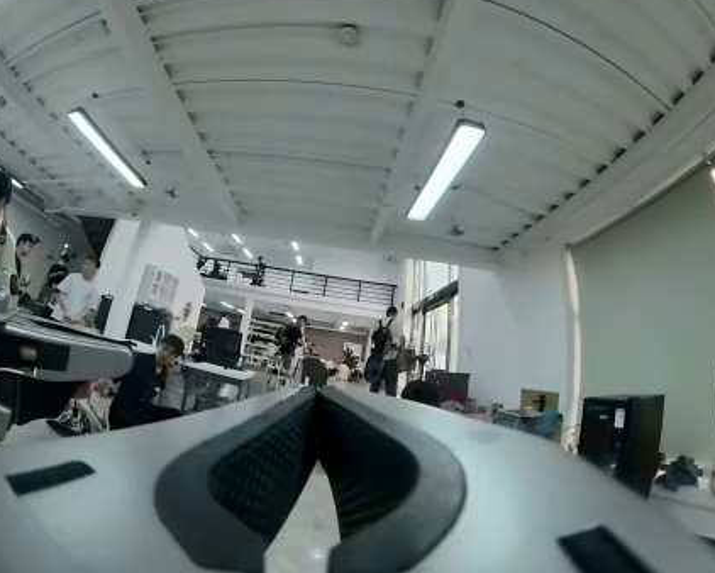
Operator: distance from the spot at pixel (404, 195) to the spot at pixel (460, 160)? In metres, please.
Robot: It comes to 1.110 m.
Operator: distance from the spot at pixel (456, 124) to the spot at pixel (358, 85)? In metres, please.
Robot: It comes to 0.712 m.
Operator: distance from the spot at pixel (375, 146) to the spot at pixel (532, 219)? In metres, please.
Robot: It comes to 2.151 m.
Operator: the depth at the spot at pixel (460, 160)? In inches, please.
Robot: The depth is 63.3 in.
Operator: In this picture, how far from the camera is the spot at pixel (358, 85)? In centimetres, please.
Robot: Estimated at 144.5 cm.
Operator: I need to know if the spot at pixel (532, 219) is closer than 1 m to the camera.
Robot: No.
